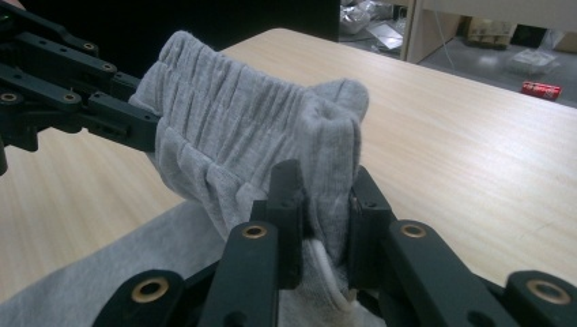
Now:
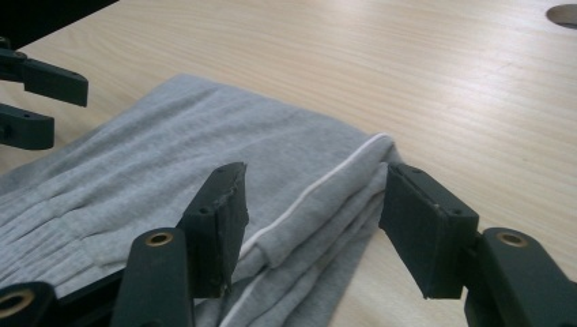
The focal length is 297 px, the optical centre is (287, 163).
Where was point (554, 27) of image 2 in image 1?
out of view
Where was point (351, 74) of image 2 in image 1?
hidden
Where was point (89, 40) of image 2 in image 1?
hidden
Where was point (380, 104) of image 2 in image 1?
hidden
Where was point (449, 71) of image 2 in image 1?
[480, 222]
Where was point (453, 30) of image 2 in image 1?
[487, 167]
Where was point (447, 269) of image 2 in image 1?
on the gripper
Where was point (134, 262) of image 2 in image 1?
on the gripper
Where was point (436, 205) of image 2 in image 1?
on the gripper
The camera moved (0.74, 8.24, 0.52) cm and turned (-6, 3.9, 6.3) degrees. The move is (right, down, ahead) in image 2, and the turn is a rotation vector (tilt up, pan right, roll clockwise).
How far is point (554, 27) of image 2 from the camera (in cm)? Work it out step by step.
Match in image 1: out of view, so can't triangulate
Depth by eye ≈ 26.4 cm
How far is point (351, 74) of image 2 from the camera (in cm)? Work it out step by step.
Match in image 1: hidden, so can't triangulate
Depth by eye ≈ 26.1 cm
